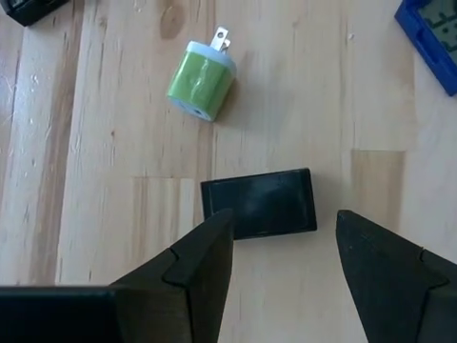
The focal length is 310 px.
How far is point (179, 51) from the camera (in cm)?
20.4
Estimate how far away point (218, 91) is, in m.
0.17
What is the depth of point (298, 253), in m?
0.18
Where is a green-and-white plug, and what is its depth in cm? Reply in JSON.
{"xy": [202, 81], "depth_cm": 16.9}
